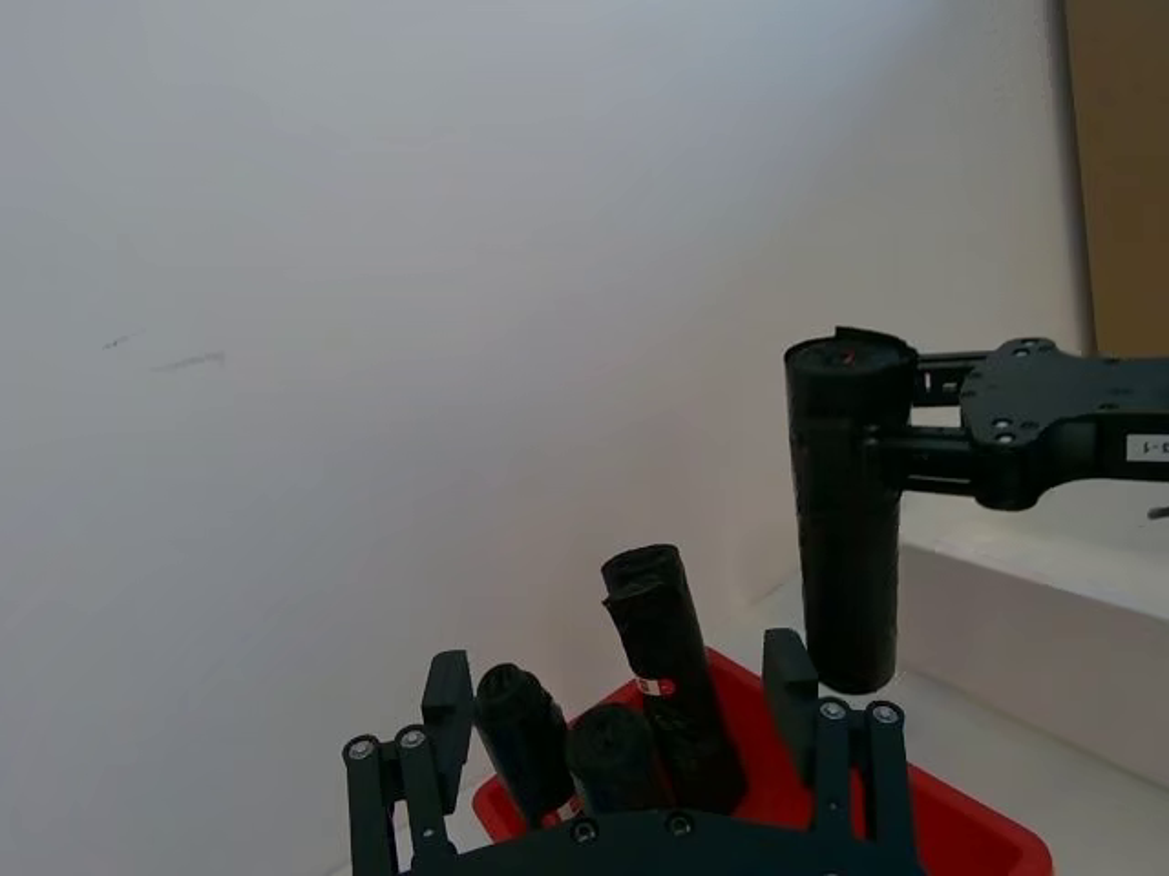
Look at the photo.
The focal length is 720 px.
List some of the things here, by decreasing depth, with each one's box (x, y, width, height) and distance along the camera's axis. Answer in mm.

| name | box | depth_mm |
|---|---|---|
| brown cardboard box | [1065, 0, 104, 356] | 686 |
| red plastic bin | [473, 650, 581, 226] | 312 |

